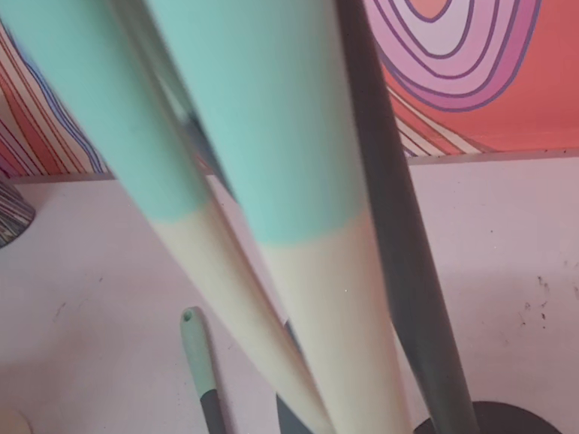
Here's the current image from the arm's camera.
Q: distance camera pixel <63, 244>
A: 70.3 centimeters.
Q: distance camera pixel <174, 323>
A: 53.0 centimeters.
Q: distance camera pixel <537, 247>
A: 42.1 centimeters.
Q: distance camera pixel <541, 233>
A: 42.9 centimeters.
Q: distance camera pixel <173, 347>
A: 50.9 centimeters.
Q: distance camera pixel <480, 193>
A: 49.4 centimeters.
